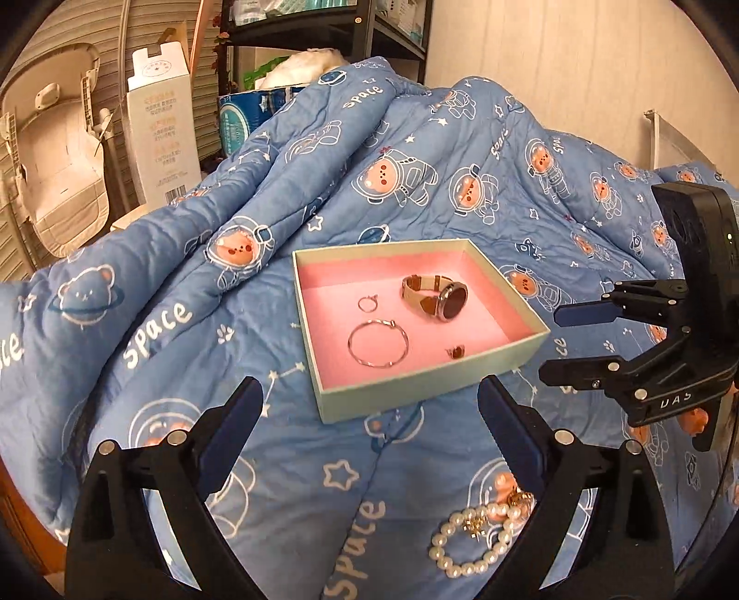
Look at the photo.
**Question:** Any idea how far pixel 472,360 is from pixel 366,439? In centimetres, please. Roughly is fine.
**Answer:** 9 cm.

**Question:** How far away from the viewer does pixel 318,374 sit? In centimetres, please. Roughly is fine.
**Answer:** 16 cm.

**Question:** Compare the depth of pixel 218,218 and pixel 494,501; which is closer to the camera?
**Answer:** Pixel 494,501.

